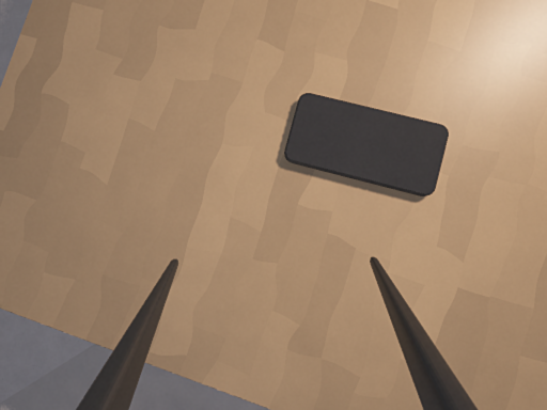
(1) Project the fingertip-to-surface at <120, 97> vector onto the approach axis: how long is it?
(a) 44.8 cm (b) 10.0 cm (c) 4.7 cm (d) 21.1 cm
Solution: d
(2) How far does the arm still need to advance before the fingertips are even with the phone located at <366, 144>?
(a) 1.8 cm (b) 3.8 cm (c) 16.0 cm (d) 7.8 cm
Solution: c
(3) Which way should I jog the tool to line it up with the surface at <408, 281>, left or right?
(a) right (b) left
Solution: a
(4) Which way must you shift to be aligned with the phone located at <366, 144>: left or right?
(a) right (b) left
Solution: a
